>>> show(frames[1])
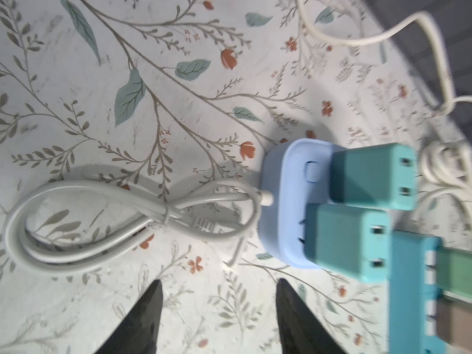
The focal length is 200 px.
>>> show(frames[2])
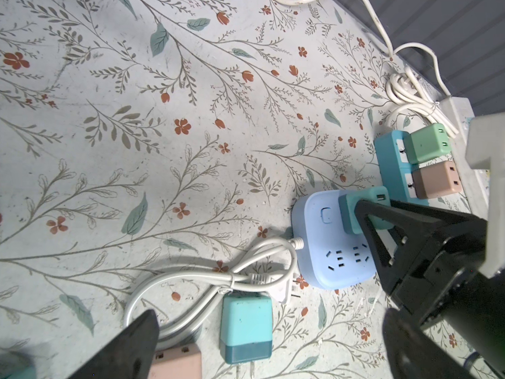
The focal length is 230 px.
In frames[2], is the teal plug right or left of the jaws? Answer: right
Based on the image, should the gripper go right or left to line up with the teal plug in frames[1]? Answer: right
